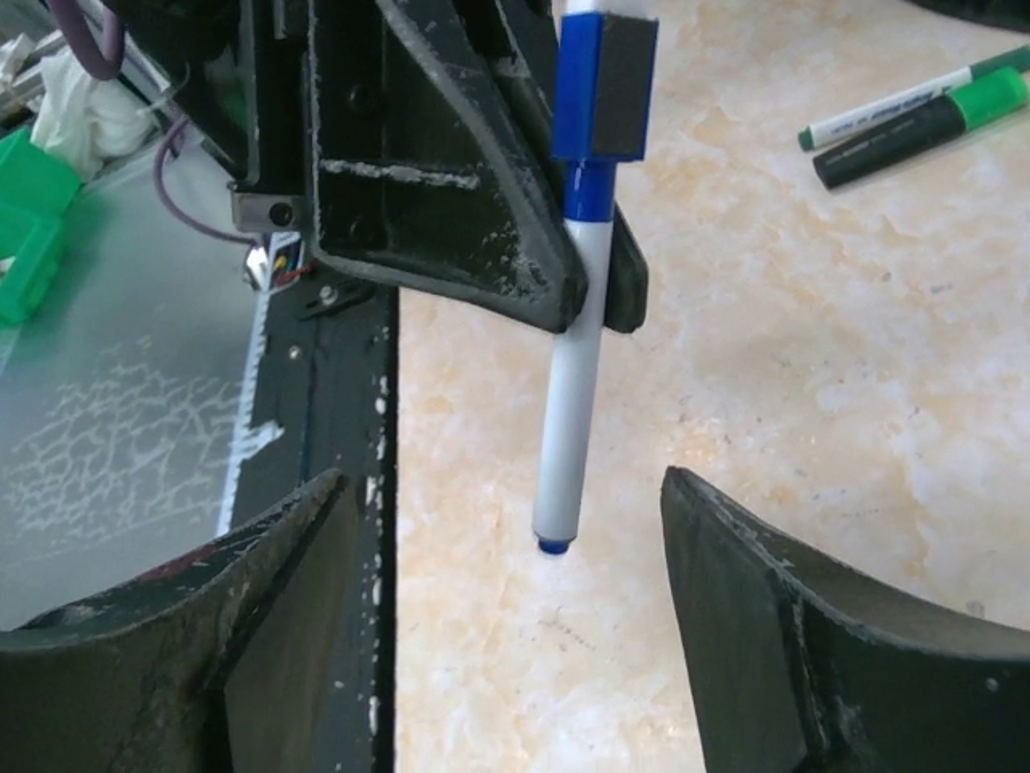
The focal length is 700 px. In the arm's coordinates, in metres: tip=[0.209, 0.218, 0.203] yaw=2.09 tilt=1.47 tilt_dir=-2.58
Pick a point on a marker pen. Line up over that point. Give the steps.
Marker pen: pixel (866, 116)
Where the gripper would land: (687, 672)
Offset right in the image ≈ 0.145 m
Offset up in the image ≈ 0.287 m
Image right, in the arm's axes = (cos(yaw), sin(yaw)) = (cos(2.09), sin(2.09)) = (-0.496, 0.868)
Image up, in the arm's axes = (-sin(yaw), cos(yaw)) = (-0.868, -0.496)
Move = offset right * image right + offset up * image up = 0.145 * (-0.496, 0.868) + 0.287 * (-0.868, -0.496) = (-0.321, -0.016) m
Target = tip + move = (0.209, 0.218) + (-0.321, -0.016) = (-0.112, 0.202) m
Length of the move = sqrt((-0.321)^2 + (-0.016)^2) = 0.321 m
Already lined up (within 0.02 m)? 0.321 >= 0.02, so no
